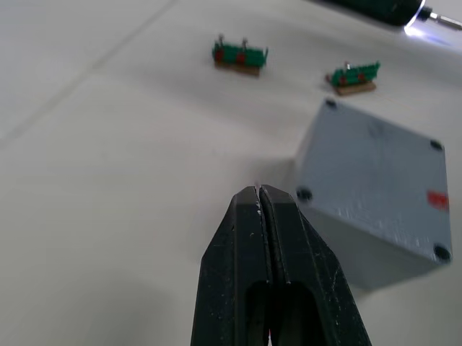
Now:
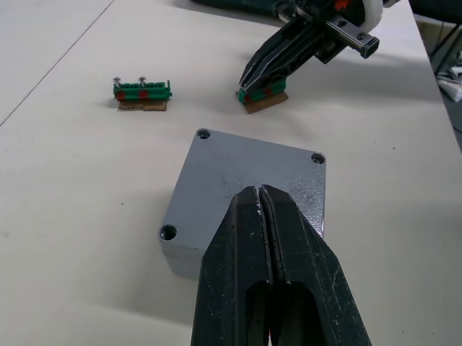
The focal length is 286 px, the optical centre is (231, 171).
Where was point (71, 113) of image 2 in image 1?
[169, 63]
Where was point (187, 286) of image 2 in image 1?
hidden
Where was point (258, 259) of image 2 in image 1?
on the gripper
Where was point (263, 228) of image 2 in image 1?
on the gripper
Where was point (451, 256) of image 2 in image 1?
out of view
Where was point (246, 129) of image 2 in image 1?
hidden
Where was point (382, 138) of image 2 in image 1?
out of view
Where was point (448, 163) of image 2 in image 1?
out of view
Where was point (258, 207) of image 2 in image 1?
on the gripper
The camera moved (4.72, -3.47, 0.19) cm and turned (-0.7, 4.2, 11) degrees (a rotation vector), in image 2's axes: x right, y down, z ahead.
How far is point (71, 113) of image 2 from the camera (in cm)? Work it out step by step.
In image 1: (169, 63)
Lens distortion: small
Without the rotation = (169, 63) rotated by (0.7, -4.2, -11) degrees = (126, 73)
Parallax in x = 126 - 71 = 55 px
Pixels from centre = 126 - 231 = -105 px
Depth = (focal length * move right - pixels from centre * move ahead) / parallax = (286 * 4.72 - (-105) * 0.19) / 55 = (1349.92 - (-19.95)) / 55 = 1369.87 / 55 = 24.9 cm
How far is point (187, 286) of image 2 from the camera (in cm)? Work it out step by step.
In image 1: hidden, so can't triangulate
Depth ~ 16.4 cm
